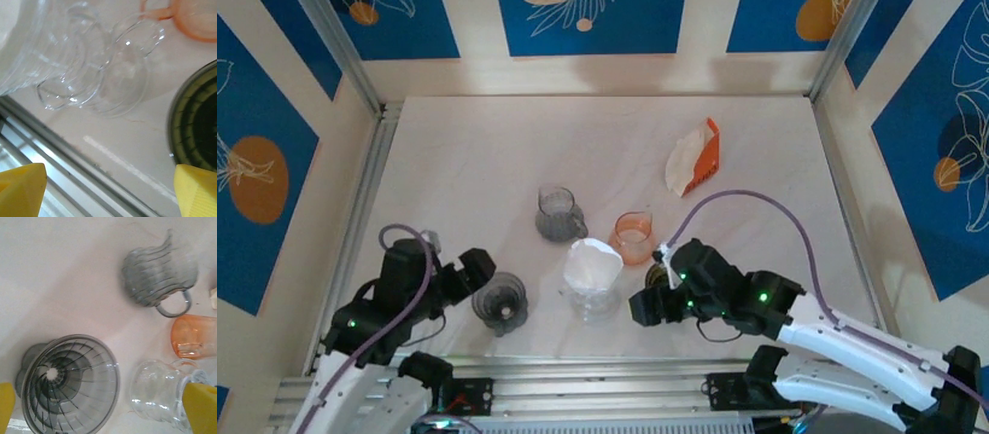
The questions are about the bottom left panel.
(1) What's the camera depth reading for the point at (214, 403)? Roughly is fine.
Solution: 7cm.
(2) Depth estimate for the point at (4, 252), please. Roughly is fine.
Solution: 21cm.
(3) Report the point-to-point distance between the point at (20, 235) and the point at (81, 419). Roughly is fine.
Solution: 24cm.
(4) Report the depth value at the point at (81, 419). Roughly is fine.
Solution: 19cm.
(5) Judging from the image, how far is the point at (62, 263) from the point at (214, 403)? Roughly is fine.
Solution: 25cm.
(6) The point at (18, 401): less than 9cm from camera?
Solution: No.
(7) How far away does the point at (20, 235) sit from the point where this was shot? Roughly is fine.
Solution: 22cm.
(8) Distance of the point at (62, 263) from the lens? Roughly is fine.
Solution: 25cm.
